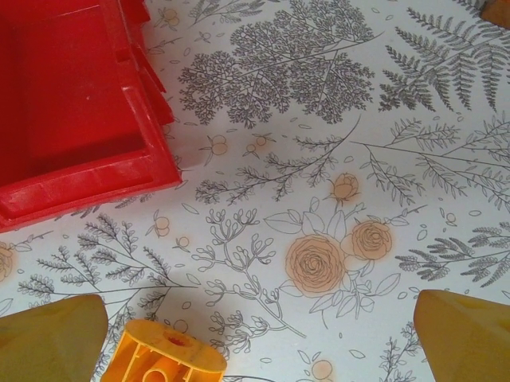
**Tell me which of the orange lego at (171, 359) and the surface at (66, 258) is more distant from the lens.
Options: the surface at (66, 258) | the orange lego at (171, 359)**
the surface at (66, 258)

**For this image, determine the depth of the surface at (406, 54).
Options: 85.4 centimetres | 23.4 centimetres | 44.7 centimetres**
23.4 centimetres

**Estimate the camera's range to the surface at (17, 362).
Options: 3.7 centimetres | 2.2 centimetres | 6.1 centimetres | 1.3 centimetres**
6.1 centimetres

**Tell me if the surface at (37, 54) is nearer to the camera than 40 centimetres.
Options: No | Yes**
Yes

**In this image, is the surface at (211, 145) over 30 centimetres away from the camera?
Options: No | Yes**
No

